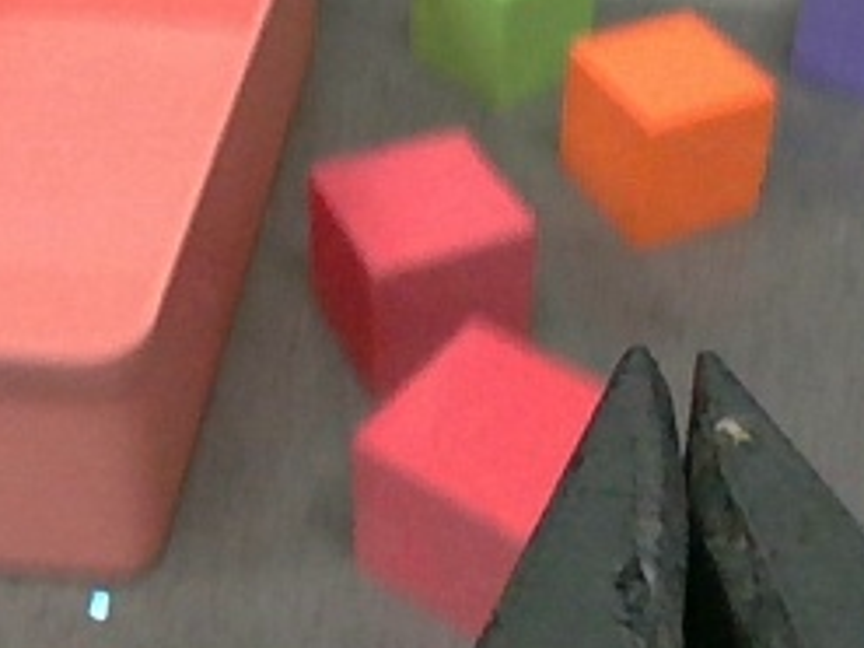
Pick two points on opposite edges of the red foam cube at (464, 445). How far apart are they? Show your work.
Physical span ≈ 8.0 cm
Opposite edges: (392, 587), (518, 341)
Span in pixels = √((518 − 392)² + (587 − 341)²) = 276 px
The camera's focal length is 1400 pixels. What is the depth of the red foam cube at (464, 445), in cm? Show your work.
Distance from the camera = focal length × physical span ÷ span in pixels = 1400 × 8.0 ÷ 276 = 40.6 cm
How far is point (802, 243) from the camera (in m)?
0.561
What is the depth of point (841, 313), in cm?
52.7
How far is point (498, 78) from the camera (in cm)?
61.8
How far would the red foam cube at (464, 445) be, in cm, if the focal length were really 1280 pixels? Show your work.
Distance from the camera = focal length × physical span ÷ span in pixels = 1280 × 8.0 ÷ 276 = 37.1 cm
